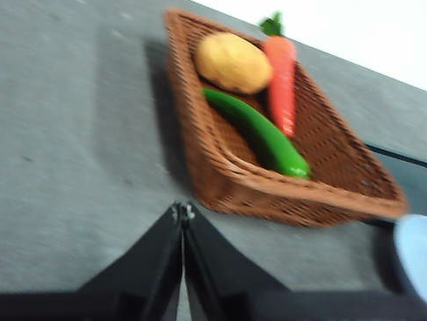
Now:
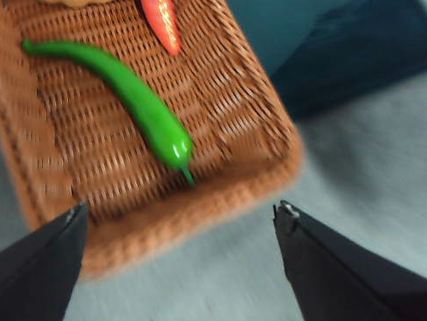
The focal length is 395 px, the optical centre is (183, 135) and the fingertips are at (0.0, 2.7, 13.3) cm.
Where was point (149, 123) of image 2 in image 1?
[275, 150]
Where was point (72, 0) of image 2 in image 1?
[227, 78]
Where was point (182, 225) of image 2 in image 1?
[305, 189]
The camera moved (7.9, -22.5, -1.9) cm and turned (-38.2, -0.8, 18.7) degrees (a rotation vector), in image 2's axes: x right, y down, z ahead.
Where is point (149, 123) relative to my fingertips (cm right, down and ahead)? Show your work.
In image 1: (275, 150)
Lens distortion: small
Without the rotation = (275, 150) rotated by (38.2, 0.8, -18.7) degrees = (254, -192)
Shift in y = -192 - 123 = -315 px
Pixels from centre = -192 - 135 = -327 px
Depth = (focal length * move down - pixels from centre * move ahead) / shift = (395 * (-22.5) - (-327) * (-1.9)) / (-315) = (-8887.5 - 621.3) / (-315) = -9508.8 / (-315) = 30.2 cm
Right of the camera = (x - centre x) * depth / focal length = (149 - 183) * 30.2 / 395 = -2.6 cm
Down from the camera = (y - centre y) * depth / focal length = (123 - 135) * 30.2 / 395 = -0.9 cm
Offset = (right, down, depth) - fingertips = (-2.6, -0.9, 30.2) - (0.0, 2.7, 13.3) = (-2.6, -3.6, 16.9) cm
Between the fingers? no
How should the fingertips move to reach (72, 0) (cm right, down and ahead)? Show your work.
In image 1: (227, 78)
Lens distortion: small
Without the rotation = (227, 78) rotated by (38.2, 0.8, -18.7) degrees = (166, -295)
Shift in y = -295 - 0 = -295 px
Pixels from centre = -295 - 135 = -430 px
Depth = (focal length * move down - pixels from centre * move ahead) / shift = (395 * (-22.5) - (-430) * (-1.9)) / (-295) = (-8887.5 - 817) / (-295) = -9704.5 / (-295) = 32.9 cm
Right of the camera ~ -9.2 cm
Down from the camera ~ -11.1 cm
Offset = (right, down, depth) - fingertips = (-9.2, -11.1, 32.9) - (0.0, 2.7, 13.3) = (-9.2, -13.8, 19.6) cm
Between the fingers? no
